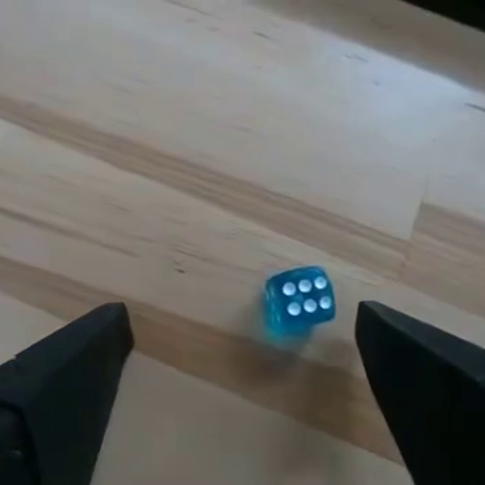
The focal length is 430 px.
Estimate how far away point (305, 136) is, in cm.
11.2
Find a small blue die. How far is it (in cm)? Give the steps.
Location: (298, 290)
Edge pixels: (266, 301), (334, 301)
Apparent span = 334 − 266 = 68 px
True span ≈ 1.5 cm
Distance from the camera = focal length × true span ÷ apparent span = 430 × 1.5 ÷ 68 = 9.5 cm
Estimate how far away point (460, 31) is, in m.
0.12
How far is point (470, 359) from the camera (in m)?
0.07
